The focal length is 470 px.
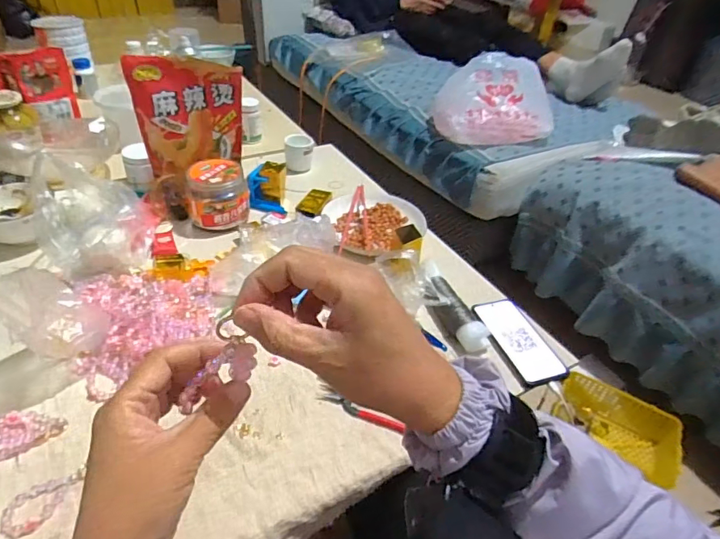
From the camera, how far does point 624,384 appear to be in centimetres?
119.7

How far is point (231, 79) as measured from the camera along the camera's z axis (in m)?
0.83

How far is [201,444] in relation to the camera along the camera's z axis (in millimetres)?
275

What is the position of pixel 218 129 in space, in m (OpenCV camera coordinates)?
(-0.266, -0.264, 0.893)

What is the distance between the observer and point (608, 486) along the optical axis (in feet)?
0.89

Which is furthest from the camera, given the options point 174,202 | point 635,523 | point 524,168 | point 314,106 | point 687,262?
point 314,106

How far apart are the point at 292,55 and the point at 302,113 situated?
0.24 m

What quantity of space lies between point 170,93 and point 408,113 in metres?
0.90

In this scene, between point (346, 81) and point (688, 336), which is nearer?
point (688, 336)

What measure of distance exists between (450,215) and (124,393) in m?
1.25

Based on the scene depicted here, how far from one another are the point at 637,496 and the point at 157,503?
279mm

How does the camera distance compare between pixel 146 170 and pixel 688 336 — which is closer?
pixel 146 170

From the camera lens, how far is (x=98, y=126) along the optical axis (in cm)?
96.9

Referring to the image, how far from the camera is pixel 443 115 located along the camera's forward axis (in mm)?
1374

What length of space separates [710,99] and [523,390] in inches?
59.53

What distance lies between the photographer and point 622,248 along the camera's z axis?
1132mm

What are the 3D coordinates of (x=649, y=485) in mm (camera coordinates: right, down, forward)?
(184, 137, 301)

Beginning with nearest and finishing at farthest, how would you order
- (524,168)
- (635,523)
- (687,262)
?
(635,523), (687,262), (524,168)

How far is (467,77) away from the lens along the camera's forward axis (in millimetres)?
1386

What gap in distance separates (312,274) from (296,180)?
2.692 feet

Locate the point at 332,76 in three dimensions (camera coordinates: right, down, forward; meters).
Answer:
(-0.105, -0.742, 1.819)

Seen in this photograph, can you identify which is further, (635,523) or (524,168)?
(524,168)

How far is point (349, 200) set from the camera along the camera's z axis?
3.084 ft
